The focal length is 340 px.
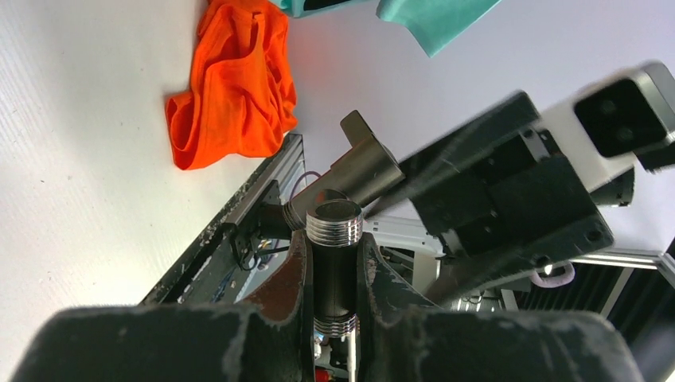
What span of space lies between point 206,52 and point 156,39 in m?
0.076

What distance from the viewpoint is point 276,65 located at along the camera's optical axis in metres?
0.602

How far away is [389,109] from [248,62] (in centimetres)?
41.3

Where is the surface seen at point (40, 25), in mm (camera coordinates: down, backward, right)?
(-117, -238, -211)

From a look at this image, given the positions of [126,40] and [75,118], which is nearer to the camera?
[75,118]

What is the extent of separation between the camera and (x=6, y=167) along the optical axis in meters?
0.224

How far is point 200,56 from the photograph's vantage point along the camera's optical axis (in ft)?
1.363

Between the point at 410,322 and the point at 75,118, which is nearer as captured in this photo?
the point at 410,322

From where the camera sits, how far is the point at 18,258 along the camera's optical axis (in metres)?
0.234

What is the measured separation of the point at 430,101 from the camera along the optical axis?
76.3cm

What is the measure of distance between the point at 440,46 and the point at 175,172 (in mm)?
419

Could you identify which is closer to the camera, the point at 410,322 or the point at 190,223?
the point at 410,322

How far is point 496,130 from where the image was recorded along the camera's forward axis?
0.204 meters

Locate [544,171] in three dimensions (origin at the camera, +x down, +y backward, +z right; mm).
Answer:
(-12, -205, 121)

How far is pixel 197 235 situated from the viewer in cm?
44.7

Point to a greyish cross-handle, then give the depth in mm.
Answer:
[364,169], 220 mm

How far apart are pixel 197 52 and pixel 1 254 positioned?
11.15 inches

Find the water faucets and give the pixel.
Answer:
(334, 270)

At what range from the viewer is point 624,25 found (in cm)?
62.6
